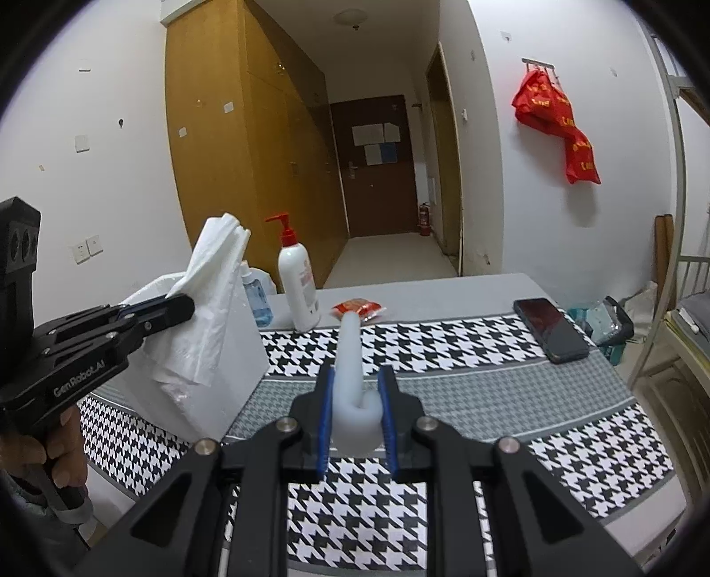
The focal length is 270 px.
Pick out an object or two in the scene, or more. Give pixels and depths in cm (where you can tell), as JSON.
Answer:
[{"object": "blue bottle", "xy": [253, 298]}, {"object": "curled white foam strip", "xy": [353, 377], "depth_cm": 10.4}, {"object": "phone", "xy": [553, 329], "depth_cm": 33.4}, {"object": "worktop", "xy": [466, 351], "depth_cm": 35.5}]

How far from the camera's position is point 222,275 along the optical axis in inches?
6.87

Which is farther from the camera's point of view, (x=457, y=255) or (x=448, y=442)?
(x=457, y=255)

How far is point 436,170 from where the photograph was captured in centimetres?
264.3

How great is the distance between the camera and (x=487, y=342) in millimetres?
362

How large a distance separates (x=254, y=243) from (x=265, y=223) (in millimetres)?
128

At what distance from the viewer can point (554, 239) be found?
1.136m

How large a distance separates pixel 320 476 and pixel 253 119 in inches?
66.94

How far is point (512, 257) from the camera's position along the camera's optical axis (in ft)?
4.034

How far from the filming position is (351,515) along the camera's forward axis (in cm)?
18.2

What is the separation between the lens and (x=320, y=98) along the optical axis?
2636 millimetres

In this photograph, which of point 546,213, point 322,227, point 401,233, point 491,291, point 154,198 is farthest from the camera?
point 401,233

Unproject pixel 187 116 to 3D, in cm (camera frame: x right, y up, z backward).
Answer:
(-102.2, 112.3, -112.1)

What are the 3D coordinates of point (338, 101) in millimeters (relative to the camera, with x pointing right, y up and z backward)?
(-233, 2796, -3035)

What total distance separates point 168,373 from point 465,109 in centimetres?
190.6

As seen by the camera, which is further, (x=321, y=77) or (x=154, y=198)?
(x=321, y=77)

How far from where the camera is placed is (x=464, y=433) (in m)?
0.240

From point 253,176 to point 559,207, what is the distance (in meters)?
1.643
